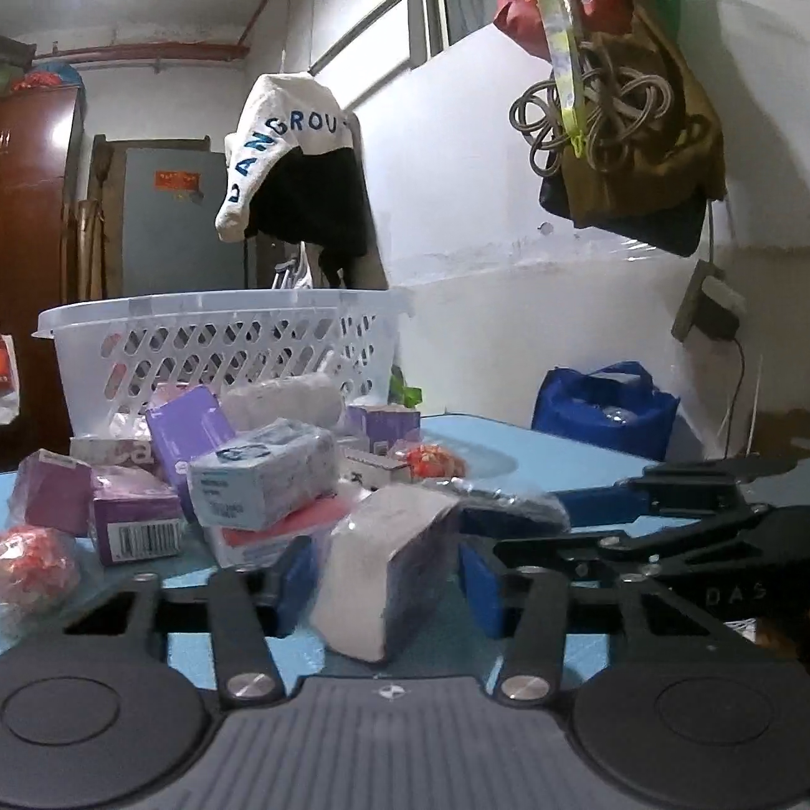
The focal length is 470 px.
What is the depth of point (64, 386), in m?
0.248
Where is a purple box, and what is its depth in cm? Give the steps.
Location: (385, 425)
Endpoints: (357, 430), (419, 430)
Apparent span = 419 − 357 = 62 px
Physical span ≈ 4.2 cm
Distance from the camera = focal length × physical span / apparent span = 470 × 4.2 / 62 = 31.8 cm
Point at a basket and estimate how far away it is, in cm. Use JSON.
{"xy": [118, 349], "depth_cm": 24.8}
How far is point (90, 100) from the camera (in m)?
1.899
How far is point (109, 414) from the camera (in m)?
0.257
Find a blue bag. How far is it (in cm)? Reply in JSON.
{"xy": [579, 406], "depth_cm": 73.5}
